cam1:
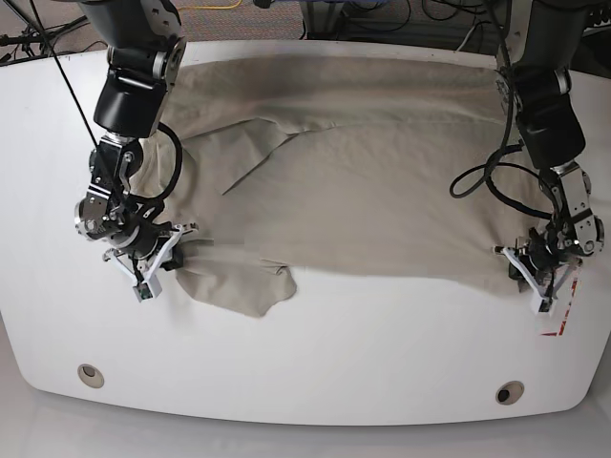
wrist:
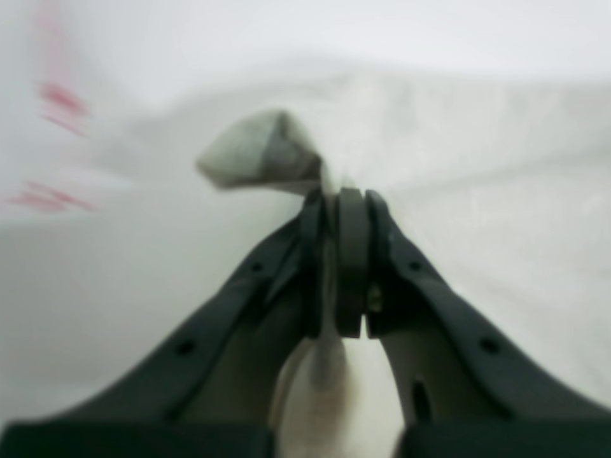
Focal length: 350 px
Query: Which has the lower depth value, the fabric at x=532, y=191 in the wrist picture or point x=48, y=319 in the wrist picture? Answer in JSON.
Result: {"estimate": "fabric at x=532, y=191 in the wrist picture"}
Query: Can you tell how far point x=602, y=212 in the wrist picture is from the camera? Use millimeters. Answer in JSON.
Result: {"estimate_mm": 143}
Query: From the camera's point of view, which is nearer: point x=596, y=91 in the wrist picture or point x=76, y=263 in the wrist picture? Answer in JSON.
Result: {"estimate": "point x=596, y=91 in the wrist picture"}
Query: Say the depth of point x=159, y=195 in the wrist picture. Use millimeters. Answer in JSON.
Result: {"estimate_mm": 169}
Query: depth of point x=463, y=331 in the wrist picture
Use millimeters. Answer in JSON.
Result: {"estimate_mm": 62}
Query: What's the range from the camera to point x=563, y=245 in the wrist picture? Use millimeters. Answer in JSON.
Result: {"estimate_mm": 146}
